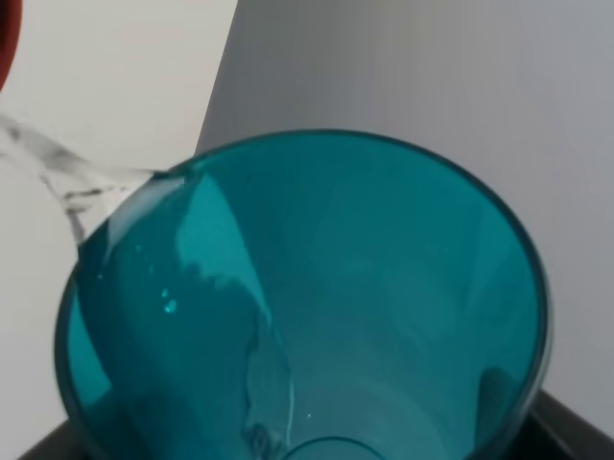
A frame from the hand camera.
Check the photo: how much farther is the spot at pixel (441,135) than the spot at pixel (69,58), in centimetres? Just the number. 14
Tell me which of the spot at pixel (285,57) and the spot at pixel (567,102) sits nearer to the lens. spot at pixel (567,102)
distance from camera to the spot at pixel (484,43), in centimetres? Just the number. 41
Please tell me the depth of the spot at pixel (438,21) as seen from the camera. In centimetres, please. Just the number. 42
